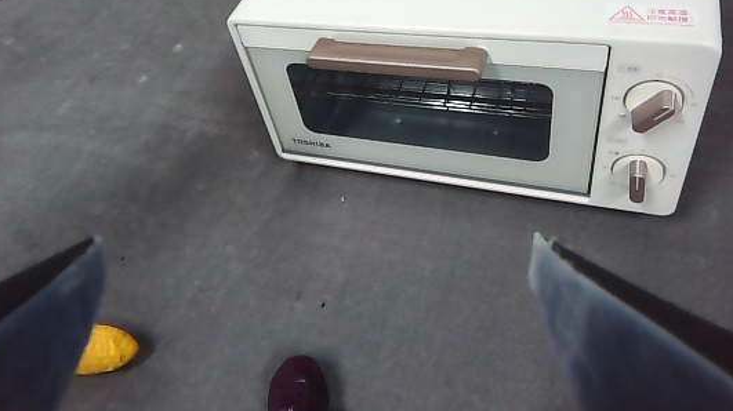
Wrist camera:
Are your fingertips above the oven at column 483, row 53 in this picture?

No.

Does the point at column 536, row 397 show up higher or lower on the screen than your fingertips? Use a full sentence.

In the picture, the point at column 536, row 397 appears lower than the fingertips.

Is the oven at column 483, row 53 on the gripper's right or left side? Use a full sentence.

Relative to the gripper, the oven at column 483, row 53 is on the right.

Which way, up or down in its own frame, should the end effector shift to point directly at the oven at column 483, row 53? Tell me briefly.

You'd move down.

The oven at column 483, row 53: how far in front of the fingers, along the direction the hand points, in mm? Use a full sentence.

The approach depth from the fingertips to the oven at column 483, row 53 is about 321 mm.

